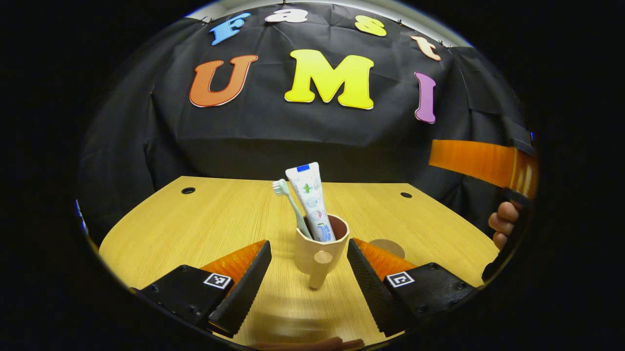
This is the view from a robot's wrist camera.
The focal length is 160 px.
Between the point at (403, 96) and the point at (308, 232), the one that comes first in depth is the point at (308, 232).
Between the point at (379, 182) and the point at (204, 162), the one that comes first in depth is the point at (204, 162).
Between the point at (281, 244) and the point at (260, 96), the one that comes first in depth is the point at (281, 244).
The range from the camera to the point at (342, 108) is 51 cm.
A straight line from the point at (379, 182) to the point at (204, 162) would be 73 cm long.
